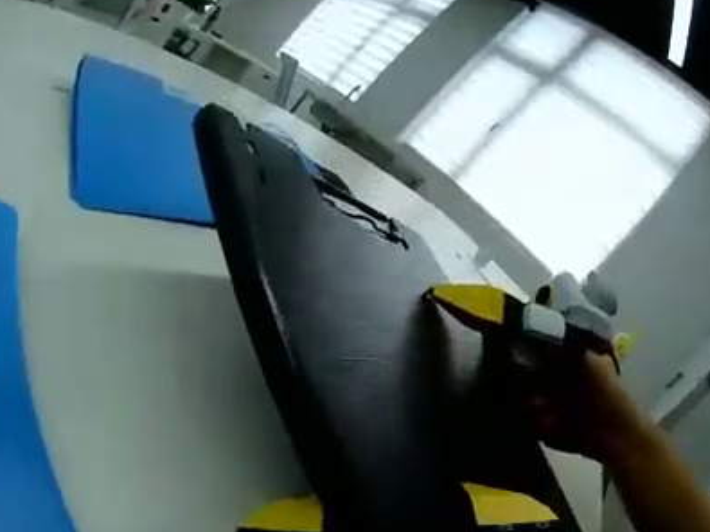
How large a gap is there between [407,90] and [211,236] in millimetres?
3103

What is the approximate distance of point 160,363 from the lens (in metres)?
0.138

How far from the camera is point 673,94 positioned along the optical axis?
1.698 m

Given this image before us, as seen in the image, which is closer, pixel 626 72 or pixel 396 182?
pixel 396 182

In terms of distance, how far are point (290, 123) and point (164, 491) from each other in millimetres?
930

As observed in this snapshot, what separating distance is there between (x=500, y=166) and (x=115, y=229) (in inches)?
100.79

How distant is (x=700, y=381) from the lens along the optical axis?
0.532m

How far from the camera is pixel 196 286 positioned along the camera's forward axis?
19.4cm

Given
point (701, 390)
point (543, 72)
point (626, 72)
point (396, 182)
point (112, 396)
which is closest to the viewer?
point (112, 396)

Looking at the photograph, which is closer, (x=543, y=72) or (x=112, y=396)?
(x=112, y=396)

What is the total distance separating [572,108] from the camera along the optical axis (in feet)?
6.979

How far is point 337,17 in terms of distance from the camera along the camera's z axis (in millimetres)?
3726

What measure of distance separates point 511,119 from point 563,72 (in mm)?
567

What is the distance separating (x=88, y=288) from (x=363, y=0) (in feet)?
14.884

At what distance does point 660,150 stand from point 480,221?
4.429 ft

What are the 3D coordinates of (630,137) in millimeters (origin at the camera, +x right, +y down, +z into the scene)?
(1713, -904, 1879)

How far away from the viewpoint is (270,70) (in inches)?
128.05

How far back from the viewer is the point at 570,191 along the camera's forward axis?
6.859ft

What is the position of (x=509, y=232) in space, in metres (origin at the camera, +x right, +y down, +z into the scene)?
(0.982, -0.232, 2.300)

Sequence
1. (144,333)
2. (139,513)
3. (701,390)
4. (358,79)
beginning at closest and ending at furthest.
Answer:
(139,513), (144,333), (701,390), (358,79)

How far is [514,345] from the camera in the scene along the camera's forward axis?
0.260 m

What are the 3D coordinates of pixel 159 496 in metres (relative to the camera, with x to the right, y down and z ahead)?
(-0.065, 0.069, 0.092)

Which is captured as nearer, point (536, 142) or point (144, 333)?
point (144, 333)
